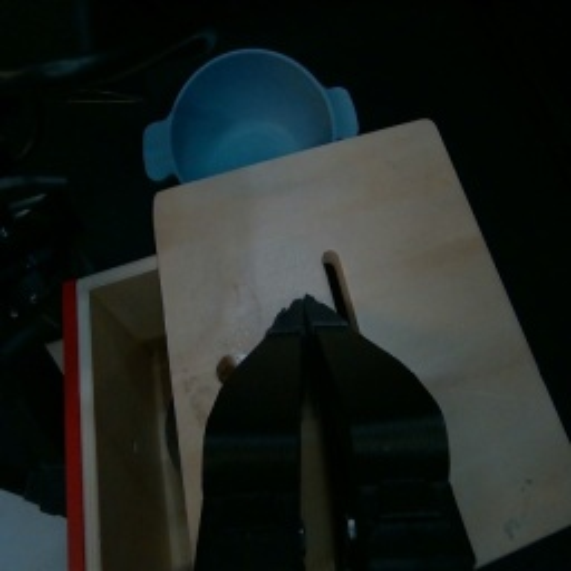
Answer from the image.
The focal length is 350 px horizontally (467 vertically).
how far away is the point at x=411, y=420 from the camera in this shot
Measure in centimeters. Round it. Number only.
7
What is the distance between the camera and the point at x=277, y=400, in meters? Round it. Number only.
0.08
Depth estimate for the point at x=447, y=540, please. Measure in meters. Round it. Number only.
0.07
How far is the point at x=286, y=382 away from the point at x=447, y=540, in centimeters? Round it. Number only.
4
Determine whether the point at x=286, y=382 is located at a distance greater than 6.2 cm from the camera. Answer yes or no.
Yes.
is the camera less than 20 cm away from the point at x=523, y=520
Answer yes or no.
Yes.
